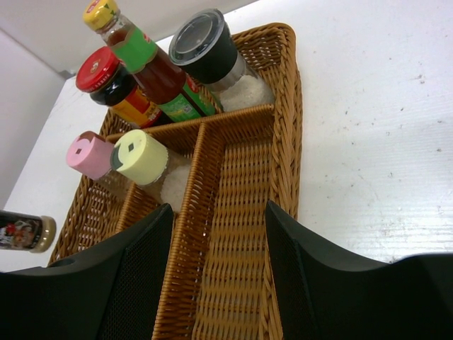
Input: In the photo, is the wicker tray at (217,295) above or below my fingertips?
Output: below
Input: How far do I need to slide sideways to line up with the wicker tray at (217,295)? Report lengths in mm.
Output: left by 5
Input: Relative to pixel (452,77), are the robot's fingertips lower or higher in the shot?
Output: lower
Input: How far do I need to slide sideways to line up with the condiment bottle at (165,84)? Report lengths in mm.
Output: left by 61
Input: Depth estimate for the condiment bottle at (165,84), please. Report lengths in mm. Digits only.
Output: 300
